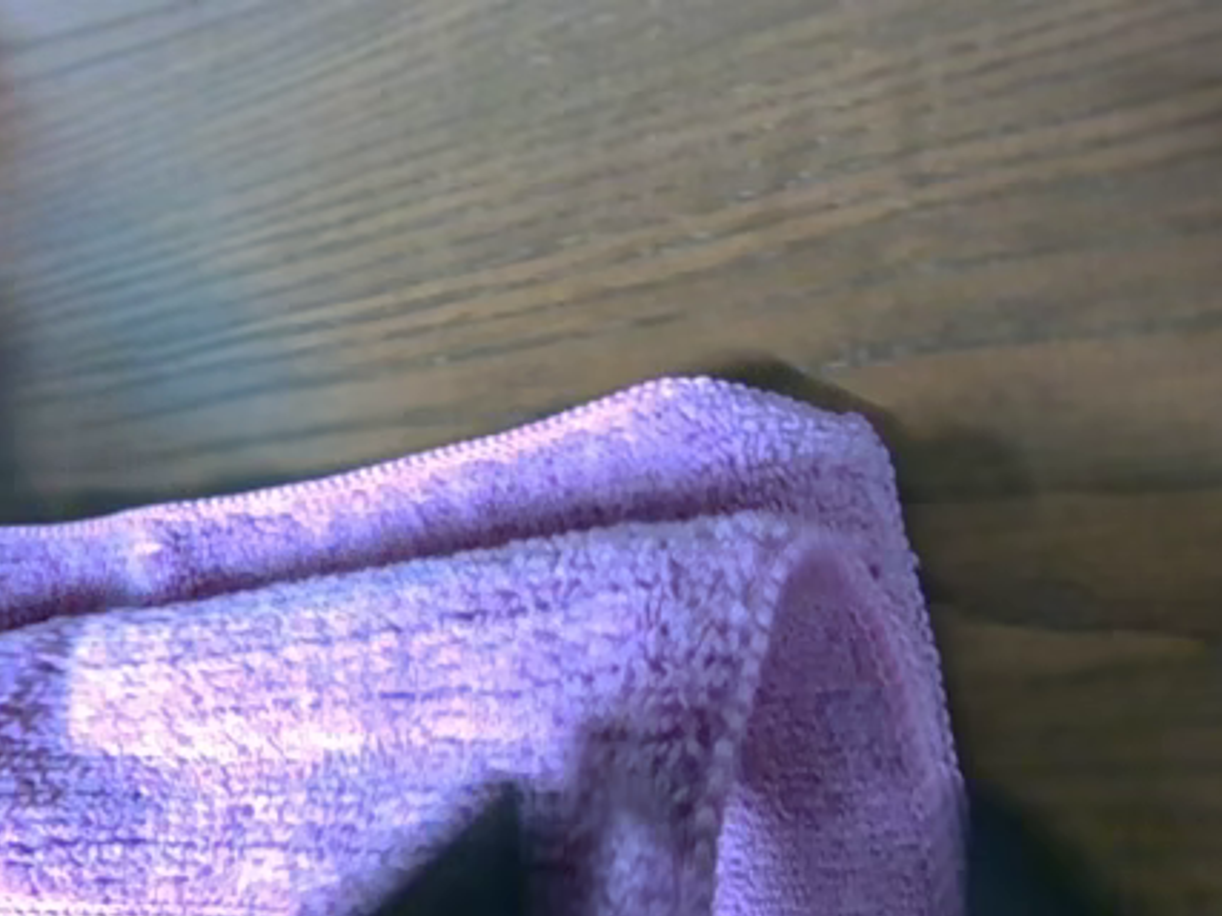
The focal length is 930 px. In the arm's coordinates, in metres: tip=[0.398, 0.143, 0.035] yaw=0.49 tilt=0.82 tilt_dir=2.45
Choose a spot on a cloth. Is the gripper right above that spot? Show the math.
Cloth: at (184, 702)
Where the gripper would land: (831, 844)
Gap right in the picture ~ -0.100 m
Gap up in the picture ~ 0.019 m
Picture right, in the arm's axes = (cos(yaw), sin(yaw)) = (cos(0.49), sin(0.49)) = (0.882, 0.471)
Picture up, in the arm's axes = (-sin(yaw), cos(yaw)) = (-0.471, 0.882)
Move = gap right * picture right + gap up * picture up = -0.100 * (0.882, 0.471) + 0.019 * (-0.471, 0.882) = (-0.097, -0.030) m
Target = tip + move = (0.398, 0.143) + (-0.097, -0.030) = (0.301, 0.113) m
Length of the move = sqrt((-0.097)**2 + (-0.030)**2) = 0.102 m
Lined up (within 0.02 m)? 0.102 >= 0.02, so no
